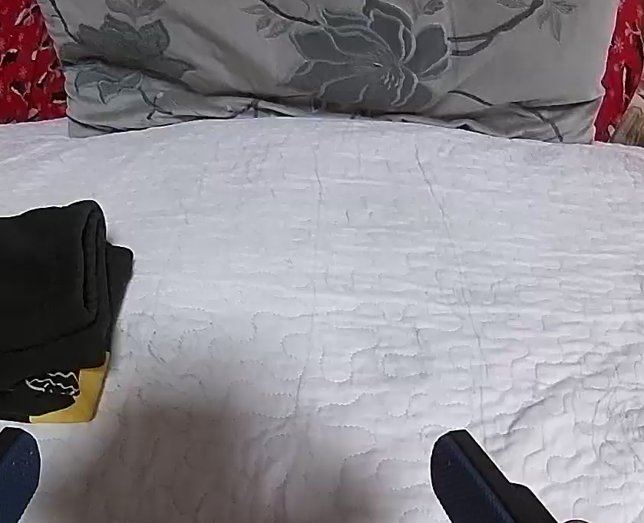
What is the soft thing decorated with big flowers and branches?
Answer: It is a pillow.
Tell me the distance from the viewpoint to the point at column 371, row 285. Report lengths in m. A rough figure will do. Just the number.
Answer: 0.30
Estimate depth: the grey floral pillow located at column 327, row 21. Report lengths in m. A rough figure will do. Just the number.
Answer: 0.41
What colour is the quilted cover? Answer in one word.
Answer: White
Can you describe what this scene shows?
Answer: A quilted cover with wavy stitching is spread out, with a floral pillow lying across the far end and red patterned fabric behind it. Folded dark fabric with a yellow section sits at the left. Two dark gripper tips poke in at the bottom edge.
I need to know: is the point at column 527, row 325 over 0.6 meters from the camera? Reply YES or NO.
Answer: NO
